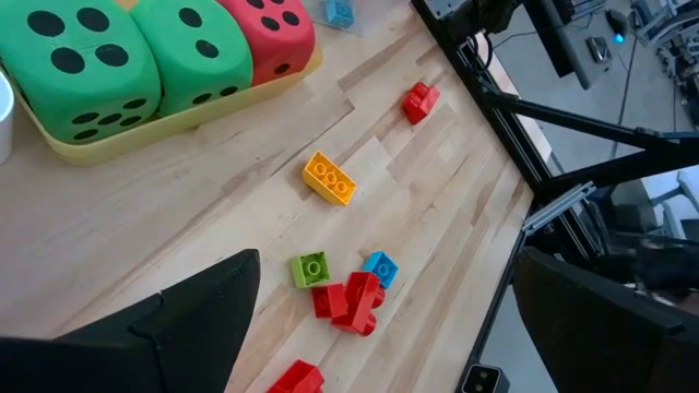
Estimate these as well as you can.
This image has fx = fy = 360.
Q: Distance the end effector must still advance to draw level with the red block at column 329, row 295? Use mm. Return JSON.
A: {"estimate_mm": 201}
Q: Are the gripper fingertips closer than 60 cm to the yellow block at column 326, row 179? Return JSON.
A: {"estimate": true}
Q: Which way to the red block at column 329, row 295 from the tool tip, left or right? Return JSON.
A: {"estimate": "left"}
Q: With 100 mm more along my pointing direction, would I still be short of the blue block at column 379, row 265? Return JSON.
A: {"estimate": true}
